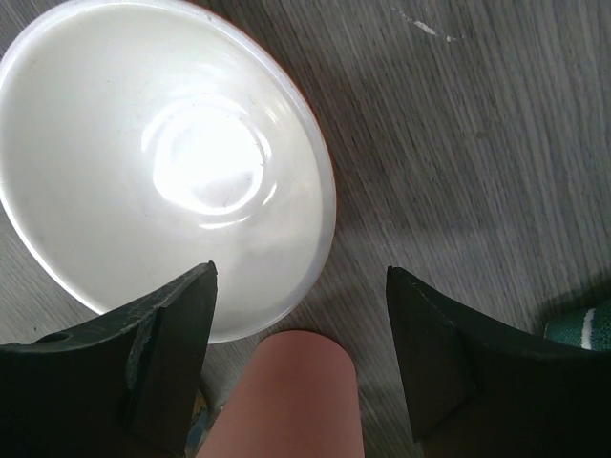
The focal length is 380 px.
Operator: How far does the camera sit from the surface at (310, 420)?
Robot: It's roughly 14cm from the lens.
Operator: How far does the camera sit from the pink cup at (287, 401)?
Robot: It's roughly 15cm from the lens.
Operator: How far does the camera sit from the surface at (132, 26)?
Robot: It's roughly 11cm from the lens.
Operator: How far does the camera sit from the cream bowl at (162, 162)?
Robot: It's roughly 16cm from the lens.
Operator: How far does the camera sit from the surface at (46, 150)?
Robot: It's roughly 13cm from the lens.
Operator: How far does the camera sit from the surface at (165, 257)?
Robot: It's roughly 16cm from the lens.
